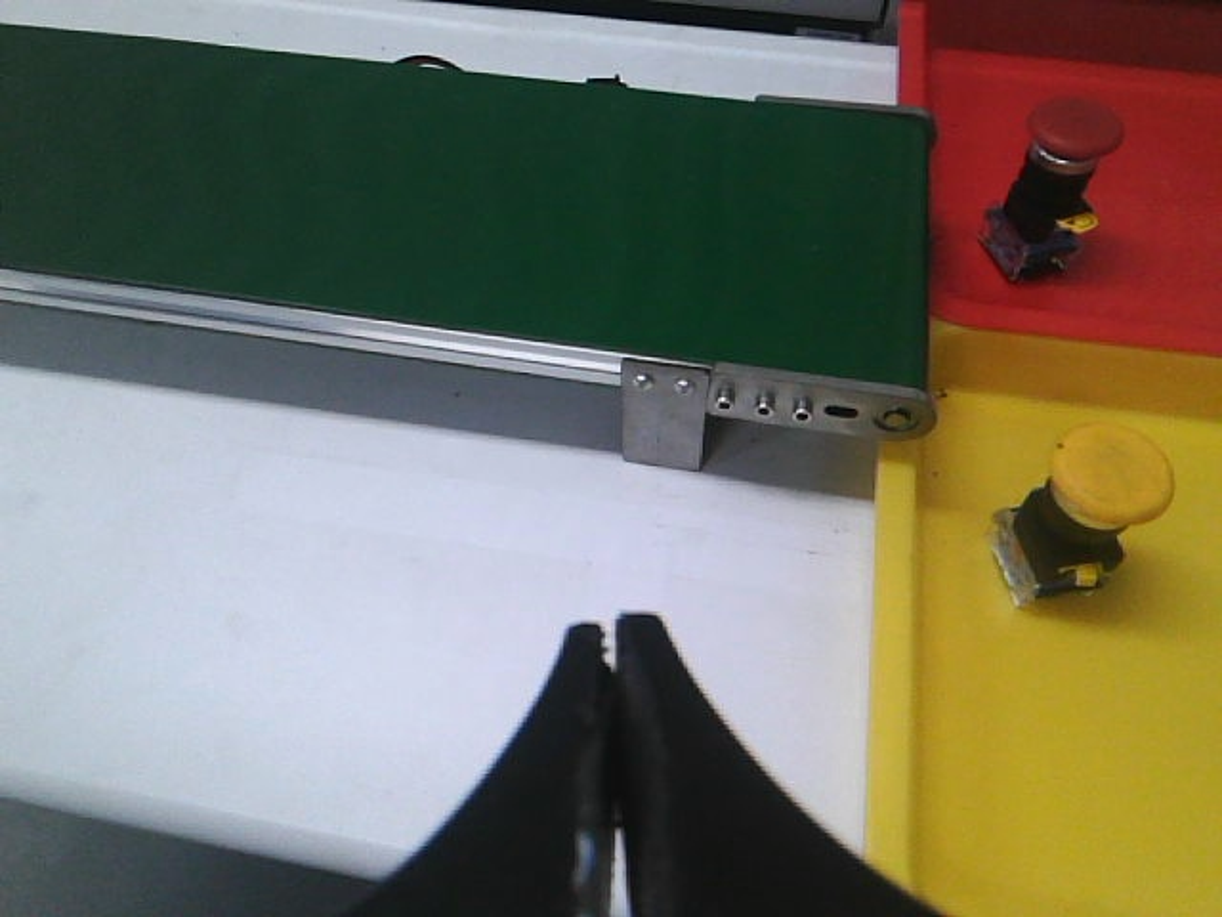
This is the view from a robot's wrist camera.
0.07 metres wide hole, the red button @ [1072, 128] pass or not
yes
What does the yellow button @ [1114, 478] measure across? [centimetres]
~4 centimetres
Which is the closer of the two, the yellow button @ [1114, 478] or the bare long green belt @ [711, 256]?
the yellow button
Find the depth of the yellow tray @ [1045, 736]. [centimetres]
~33 centimetres
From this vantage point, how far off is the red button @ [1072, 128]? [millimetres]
~394 millimetres
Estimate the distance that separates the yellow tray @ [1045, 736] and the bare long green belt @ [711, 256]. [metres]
~0.21 metres
